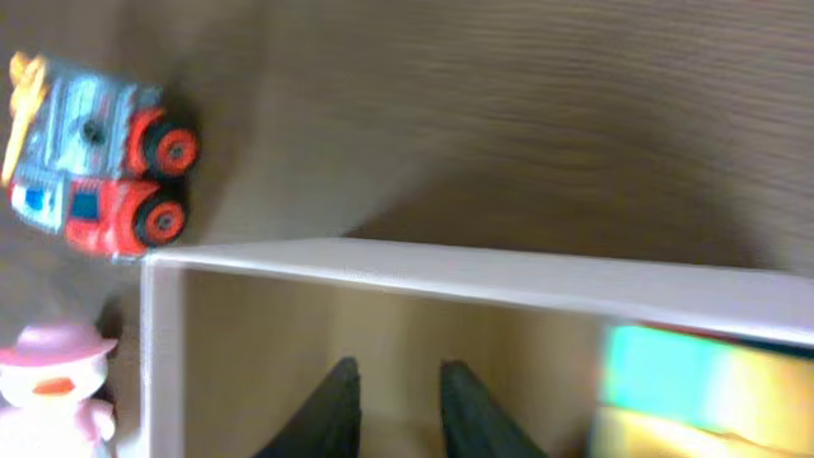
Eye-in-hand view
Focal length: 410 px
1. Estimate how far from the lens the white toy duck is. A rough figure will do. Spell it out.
Two hundred seventy-two millimetres
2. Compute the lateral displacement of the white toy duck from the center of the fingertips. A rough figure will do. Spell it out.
Left: two hundred thirty millimetres
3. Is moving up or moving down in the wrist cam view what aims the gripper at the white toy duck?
Down
